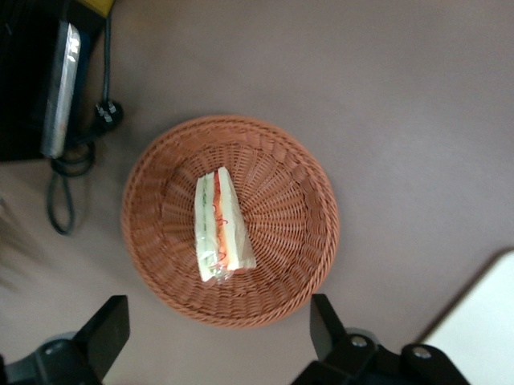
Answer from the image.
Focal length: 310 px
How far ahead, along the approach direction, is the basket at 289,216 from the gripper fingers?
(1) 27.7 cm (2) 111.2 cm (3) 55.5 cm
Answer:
1
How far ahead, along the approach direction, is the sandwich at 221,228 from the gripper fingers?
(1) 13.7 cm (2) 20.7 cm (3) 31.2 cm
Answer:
2
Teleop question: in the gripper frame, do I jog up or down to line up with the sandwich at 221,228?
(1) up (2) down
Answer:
2
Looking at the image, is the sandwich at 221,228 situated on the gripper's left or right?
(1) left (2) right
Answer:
1
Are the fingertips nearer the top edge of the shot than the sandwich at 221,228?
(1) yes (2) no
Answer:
2
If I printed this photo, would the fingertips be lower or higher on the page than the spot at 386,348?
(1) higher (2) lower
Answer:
1
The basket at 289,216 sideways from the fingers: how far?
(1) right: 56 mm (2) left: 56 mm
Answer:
1
